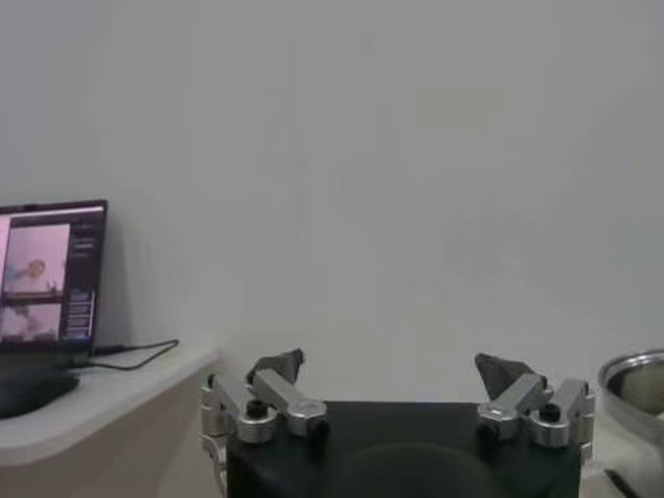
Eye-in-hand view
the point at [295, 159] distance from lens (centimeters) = 68.6
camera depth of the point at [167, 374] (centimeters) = 58.1
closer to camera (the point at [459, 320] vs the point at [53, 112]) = point at [459, 320]
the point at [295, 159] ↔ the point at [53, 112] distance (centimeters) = 41.9
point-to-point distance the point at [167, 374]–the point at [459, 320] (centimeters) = 40.2
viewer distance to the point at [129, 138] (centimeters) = 74.3
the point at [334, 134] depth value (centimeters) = 67.2
